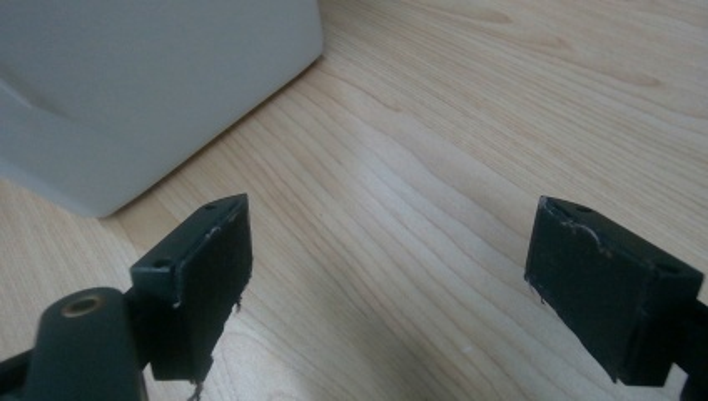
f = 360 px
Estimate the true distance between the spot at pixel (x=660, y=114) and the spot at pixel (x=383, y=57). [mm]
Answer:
It's about 140 mm.
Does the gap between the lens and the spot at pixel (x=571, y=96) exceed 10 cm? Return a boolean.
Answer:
True
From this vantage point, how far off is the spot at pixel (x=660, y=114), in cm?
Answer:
Close to 16.9 cm.
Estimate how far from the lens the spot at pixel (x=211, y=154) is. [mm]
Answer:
Its depth is about 189 mm.
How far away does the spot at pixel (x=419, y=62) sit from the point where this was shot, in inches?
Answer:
The depth is 8.1 in.
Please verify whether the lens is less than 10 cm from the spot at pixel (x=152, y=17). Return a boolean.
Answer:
False
